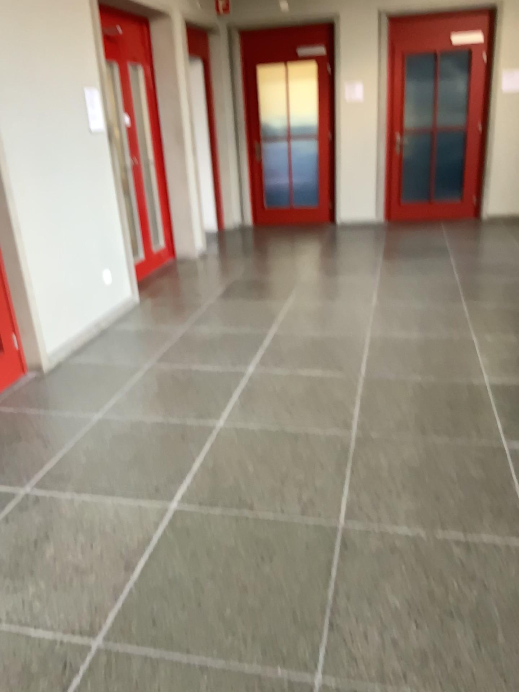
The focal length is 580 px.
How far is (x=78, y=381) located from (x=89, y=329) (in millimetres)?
797

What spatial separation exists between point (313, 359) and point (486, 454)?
4.45ft

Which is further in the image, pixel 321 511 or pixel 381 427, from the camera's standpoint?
pixel 381 427

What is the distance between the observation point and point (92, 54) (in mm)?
4215

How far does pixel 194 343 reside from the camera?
415 centimetres

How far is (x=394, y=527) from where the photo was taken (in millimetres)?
2236

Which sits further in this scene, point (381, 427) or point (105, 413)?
point (105, 413)

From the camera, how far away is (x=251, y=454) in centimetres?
276

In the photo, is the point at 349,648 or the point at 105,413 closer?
the point at 349,648

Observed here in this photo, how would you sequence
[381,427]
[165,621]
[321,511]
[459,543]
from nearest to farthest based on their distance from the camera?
1. [165,621]
2. [459,543]
3. [321,511]
4. [381,427]

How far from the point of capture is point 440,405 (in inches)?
122

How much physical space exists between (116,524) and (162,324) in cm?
241

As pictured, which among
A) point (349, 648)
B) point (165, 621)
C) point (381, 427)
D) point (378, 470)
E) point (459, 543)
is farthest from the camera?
point (381, 427)

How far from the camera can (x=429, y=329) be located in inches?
163

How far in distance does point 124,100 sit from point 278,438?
3.48 meters

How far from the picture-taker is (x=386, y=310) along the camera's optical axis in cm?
453

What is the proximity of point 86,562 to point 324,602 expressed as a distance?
881 millimetres

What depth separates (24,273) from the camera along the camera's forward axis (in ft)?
11.7

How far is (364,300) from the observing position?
4.80m

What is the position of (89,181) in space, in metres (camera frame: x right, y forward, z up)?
(-1.26, 4.30, 1.20)

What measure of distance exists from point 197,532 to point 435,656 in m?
0.95

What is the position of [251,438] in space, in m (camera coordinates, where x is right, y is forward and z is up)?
(-0.05, 2.90, -0.47)

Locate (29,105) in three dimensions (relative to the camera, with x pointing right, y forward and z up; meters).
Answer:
(-1.40, 3.53, 1.45)
